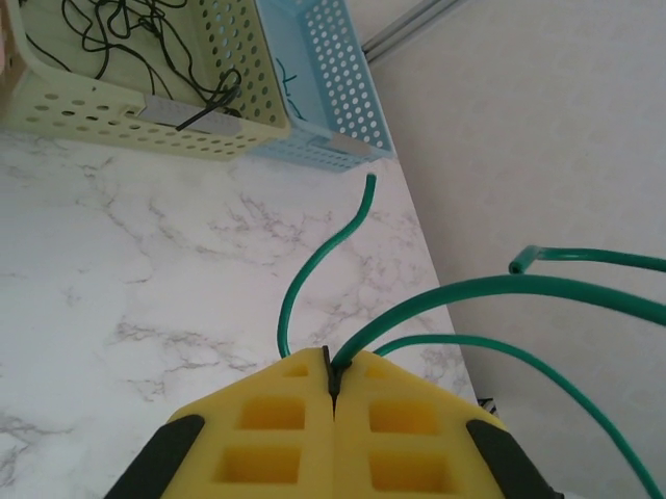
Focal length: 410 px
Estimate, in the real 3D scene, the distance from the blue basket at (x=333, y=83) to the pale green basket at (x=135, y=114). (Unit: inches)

14.8 inches

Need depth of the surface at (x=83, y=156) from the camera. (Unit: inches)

11.8 inches

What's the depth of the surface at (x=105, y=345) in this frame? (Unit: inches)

10.7 inches

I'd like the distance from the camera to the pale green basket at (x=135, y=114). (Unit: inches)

10.4 inches

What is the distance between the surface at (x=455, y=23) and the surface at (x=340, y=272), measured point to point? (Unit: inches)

22.1 inches

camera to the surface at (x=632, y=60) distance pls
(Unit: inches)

23.6 inches

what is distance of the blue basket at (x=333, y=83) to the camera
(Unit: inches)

23.0 inches

